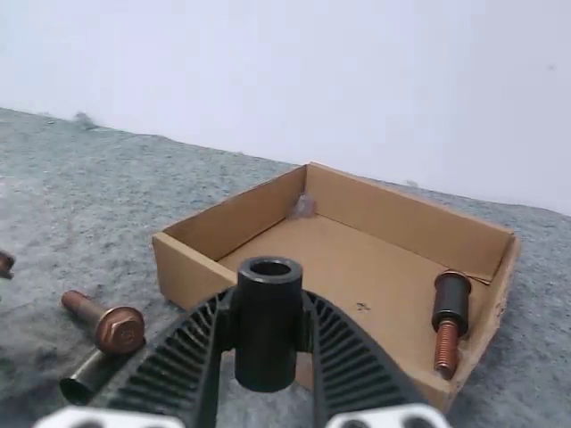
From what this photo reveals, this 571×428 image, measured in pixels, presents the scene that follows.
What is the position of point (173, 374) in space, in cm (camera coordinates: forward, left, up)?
(8.7, 2.3, -3.5)

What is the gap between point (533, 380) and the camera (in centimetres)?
18.5

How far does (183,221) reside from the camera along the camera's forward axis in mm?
218

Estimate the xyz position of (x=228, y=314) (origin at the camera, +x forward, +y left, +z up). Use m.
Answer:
(0.114, 0.015, -0.029)

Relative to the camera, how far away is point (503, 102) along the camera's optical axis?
1.187 feet

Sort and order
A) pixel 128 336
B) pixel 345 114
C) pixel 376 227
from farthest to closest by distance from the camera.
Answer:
pixel 345 114 → pixel 376 227 → pixel 128 336

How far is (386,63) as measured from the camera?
0.38 meters

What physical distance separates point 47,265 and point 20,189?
0.424 feet

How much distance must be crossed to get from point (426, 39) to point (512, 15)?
6.7cm

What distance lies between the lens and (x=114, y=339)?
6.57 inches

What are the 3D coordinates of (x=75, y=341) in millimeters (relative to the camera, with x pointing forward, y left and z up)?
(199, 101, -64)

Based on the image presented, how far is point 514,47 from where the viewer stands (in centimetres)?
34.0

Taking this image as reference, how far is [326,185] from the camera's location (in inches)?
11.83

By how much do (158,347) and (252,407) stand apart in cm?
9.3

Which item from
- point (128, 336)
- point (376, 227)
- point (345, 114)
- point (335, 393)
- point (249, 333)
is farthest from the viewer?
point (345, 114)

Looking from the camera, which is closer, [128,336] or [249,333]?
[249,333]

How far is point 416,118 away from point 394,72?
0.05 metres

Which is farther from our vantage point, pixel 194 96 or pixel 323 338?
pixel 194 96

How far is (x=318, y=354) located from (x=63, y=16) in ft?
1.73

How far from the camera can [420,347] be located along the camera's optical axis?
20.2 cm

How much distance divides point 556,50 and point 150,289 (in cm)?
36.3

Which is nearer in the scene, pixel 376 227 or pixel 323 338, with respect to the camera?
pixel 323 338

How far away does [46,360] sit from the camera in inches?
7.43
